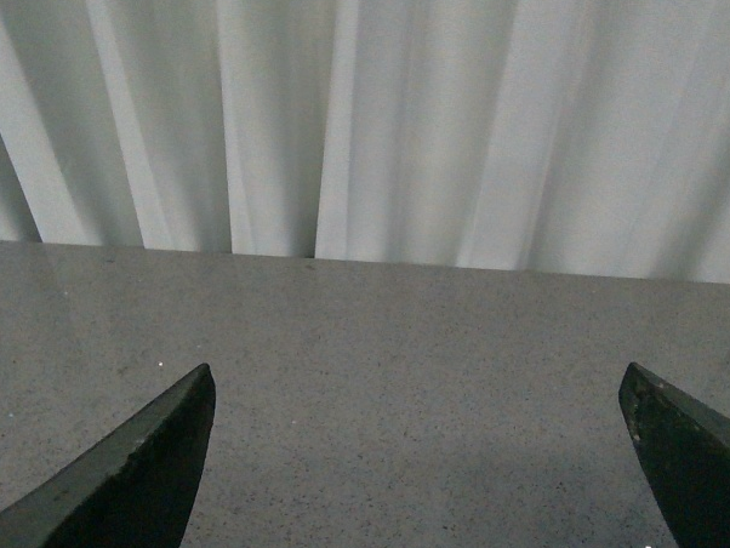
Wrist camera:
The distance from the camera to the surface at (195, 216) is 71.1 cm.
The surface at (460, 262) sits 71.4 cm from the camera.
In this image, the depth of the surface at (340, 187) is roughly 63.8 cm.
